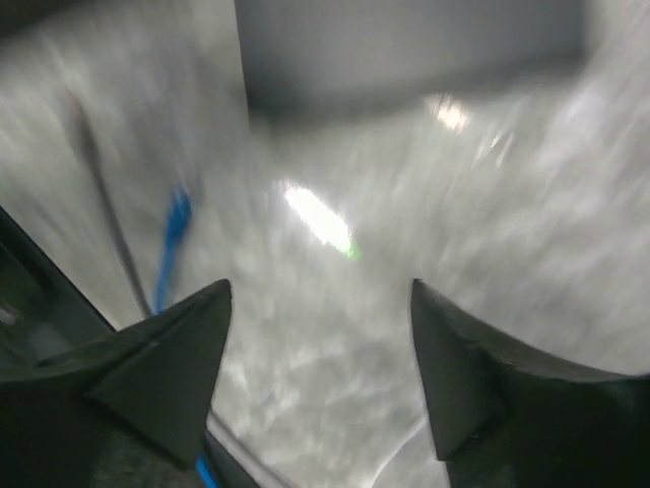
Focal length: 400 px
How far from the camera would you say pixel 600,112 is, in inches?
7.3 in
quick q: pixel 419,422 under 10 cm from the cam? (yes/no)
No
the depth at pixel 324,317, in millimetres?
238 mm
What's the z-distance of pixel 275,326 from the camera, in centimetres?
24.9 cm
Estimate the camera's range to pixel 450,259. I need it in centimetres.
21.3 cm
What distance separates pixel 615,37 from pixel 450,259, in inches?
5.0 in
